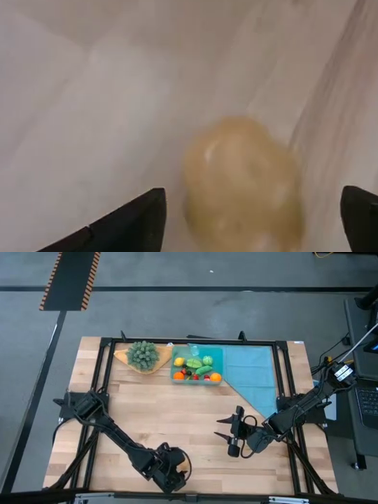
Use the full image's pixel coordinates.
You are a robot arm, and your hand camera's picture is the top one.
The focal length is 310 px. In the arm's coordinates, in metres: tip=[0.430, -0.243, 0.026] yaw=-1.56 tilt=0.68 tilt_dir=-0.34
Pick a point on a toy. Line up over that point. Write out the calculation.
Toy: at (243, 197)
Going straight down, the gripper lands at: (247, 201)
Gap right in the image ≈ -0.004 m
Gap up in the image ≈ 0.000 m
Image right, in the arm's axes = (cos(yaw), sin(yaw)) = (cos(-1.56), sin(-1.56)) = (0.011, -1.000)
Image up, in the arm's axes = (-sin(yaw), cos(yaw)) = (1.000, 0.011)
Move = gap right · image right + gap up · image up = -0.004 · (0.011, -1.000) + 0.000 · (1.000, 0.011) = (0.000, 0.004) m
Goal = tip + move = (0.430, -0.243) + (0.000, 0.004) = (0.430, -0.239) m
Distance to move = √(0.000² + 0.004²) = 0.004 m
Already lined up (within 0.02 m)? 0.004 < 0.02, so yes
